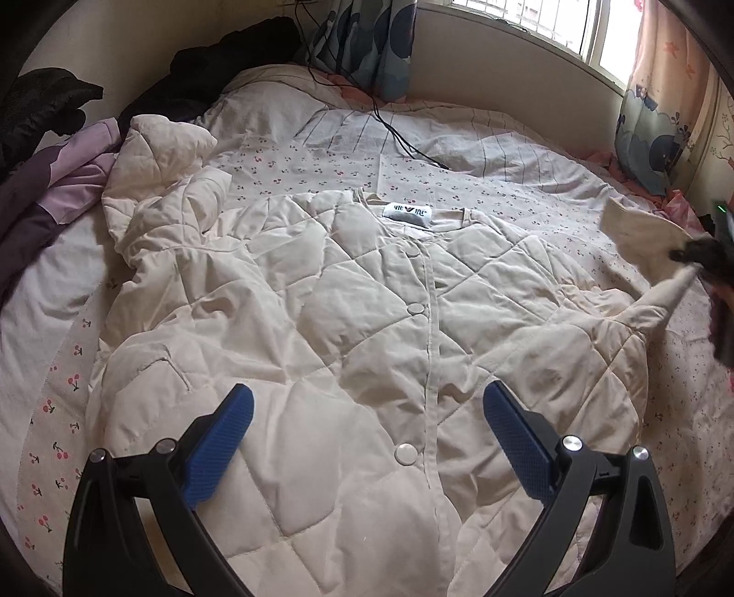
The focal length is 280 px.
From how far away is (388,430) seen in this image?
169 millimetres

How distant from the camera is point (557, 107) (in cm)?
65.3

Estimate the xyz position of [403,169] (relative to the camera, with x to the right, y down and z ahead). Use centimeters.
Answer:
(6.9, -27.0, 50.1)

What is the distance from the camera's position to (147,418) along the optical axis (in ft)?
0.309

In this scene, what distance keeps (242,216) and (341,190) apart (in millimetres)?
149

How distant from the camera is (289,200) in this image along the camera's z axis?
35.9 centimetres

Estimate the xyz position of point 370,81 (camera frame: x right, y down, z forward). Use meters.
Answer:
(0.011, -0.707, 0.676)

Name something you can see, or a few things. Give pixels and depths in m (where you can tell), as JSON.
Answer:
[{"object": "striped quilt", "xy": [459, 137], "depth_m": 0.578}, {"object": "cherry-print sheet", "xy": [51, 413]}, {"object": "cream quilted jacket", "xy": [367, 330], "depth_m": 0.229}, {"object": "black cable", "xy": [399, 137]}]

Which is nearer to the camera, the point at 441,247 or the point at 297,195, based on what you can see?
the point at 441,247

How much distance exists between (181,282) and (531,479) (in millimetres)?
253

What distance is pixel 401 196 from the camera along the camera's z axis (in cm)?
43.7

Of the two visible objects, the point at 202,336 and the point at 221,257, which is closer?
the point at 202,336

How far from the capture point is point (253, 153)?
18.23 inches

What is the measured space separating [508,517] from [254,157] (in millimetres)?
624

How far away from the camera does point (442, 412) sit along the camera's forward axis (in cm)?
18.3

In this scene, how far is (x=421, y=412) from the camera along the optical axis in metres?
0.182

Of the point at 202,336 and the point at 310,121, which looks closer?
the point at 202,336

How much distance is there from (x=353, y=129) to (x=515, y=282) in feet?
1.650
